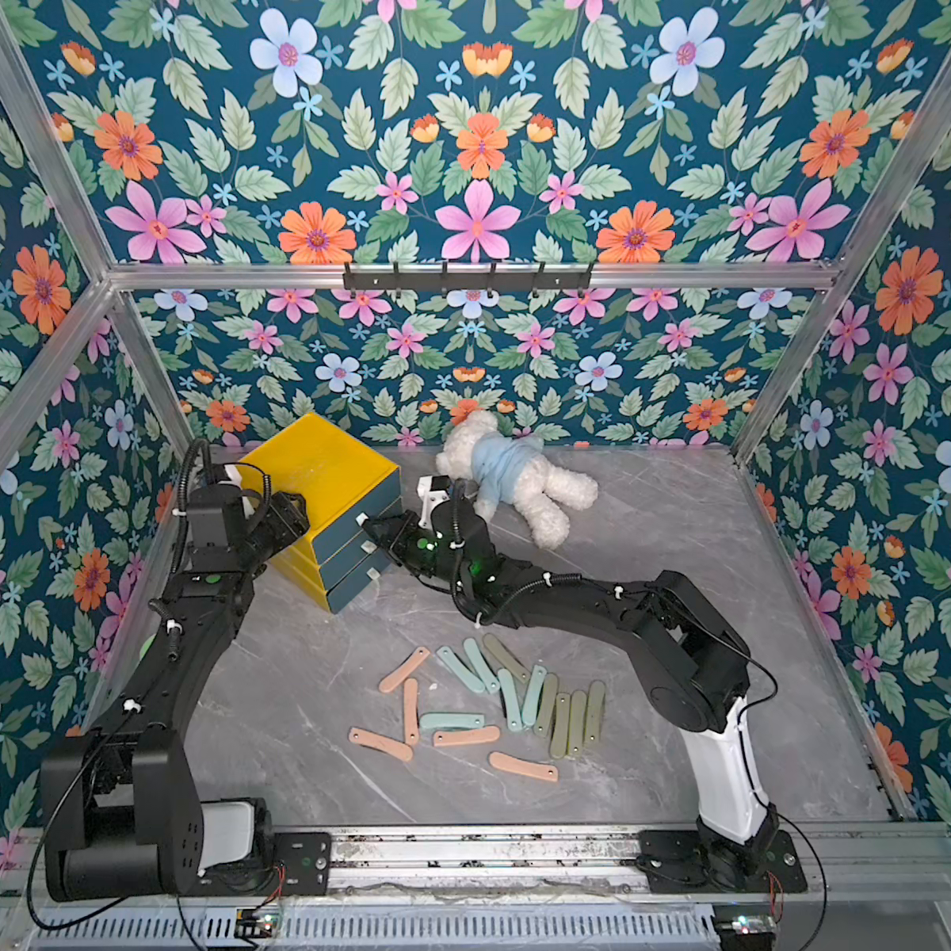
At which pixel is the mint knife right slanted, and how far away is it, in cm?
(536, 688), 89.6 cm
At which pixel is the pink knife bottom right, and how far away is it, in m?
(544, 773), 0.825 m
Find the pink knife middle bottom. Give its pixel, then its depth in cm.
(441, 739), 85.0 cm
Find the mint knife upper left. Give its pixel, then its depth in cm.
(456, 666), 92.1 cm
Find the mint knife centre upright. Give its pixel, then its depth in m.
(513, 716), 0.870 m
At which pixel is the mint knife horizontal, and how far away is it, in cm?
(429, 723), 86.3 cm
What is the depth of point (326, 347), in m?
1.08
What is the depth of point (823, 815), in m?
0.79
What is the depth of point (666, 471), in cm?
119.3
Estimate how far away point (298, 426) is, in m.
0.96
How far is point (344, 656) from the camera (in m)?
0.94
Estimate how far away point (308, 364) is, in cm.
108.7
